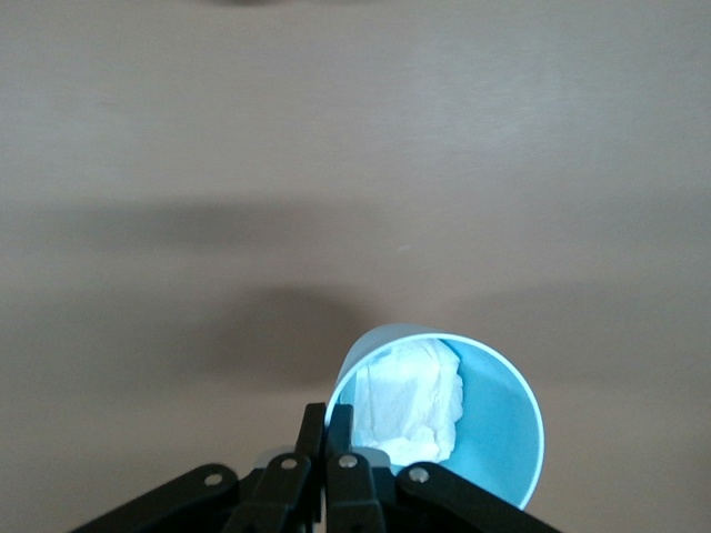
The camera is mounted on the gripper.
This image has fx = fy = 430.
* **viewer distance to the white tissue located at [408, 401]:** 0.19 meters.
